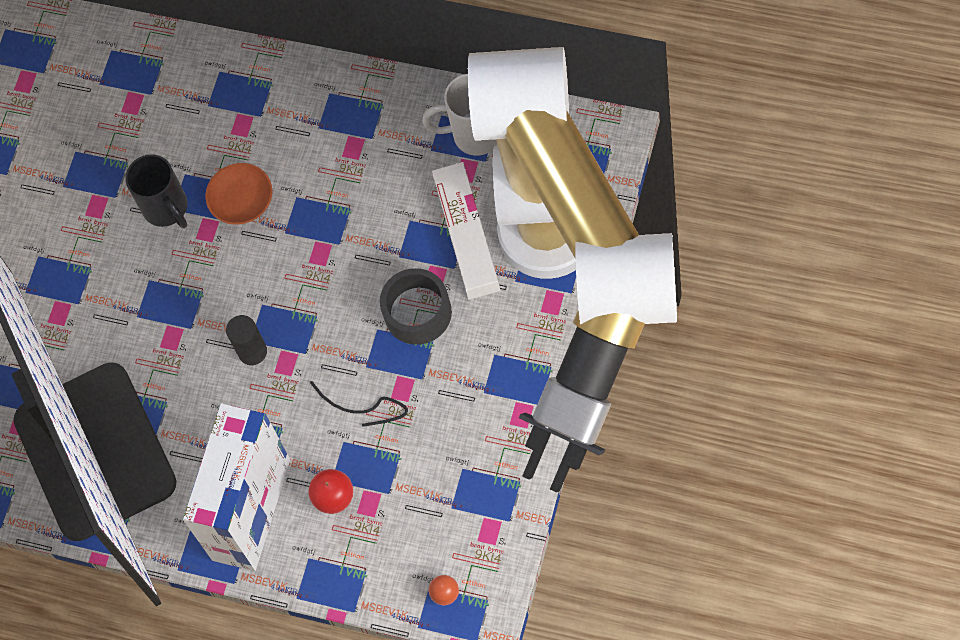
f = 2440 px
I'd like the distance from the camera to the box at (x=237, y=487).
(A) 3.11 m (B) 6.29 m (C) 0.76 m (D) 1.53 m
A
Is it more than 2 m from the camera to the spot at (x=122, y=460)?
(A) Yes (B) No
A
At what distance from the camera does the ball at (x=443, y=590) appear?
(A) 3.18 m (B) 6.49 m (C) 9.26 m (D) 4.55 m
A
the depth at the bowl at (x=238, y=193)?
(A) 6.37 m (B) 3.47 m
B
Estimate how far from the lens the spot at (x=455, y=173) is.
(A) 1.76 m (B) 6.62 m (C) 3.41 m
C
